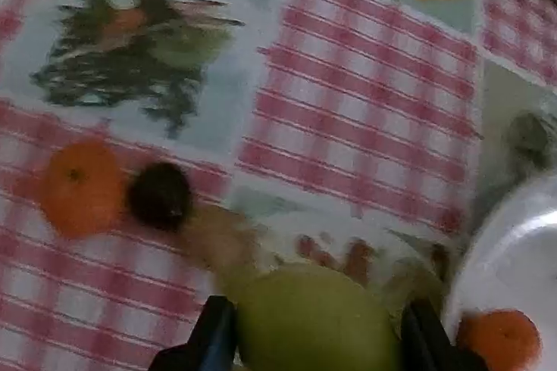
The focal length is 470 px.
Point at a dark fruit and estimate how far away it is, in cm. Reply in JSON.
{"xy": [160, 194], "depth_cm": 17.3}
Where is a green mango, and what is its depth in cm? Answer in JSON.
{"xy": [320, 347], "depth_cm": 9.7}
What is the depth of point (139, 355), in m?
0.173
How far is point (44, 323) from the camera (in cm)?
16.2
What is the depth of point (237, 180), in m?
0.204
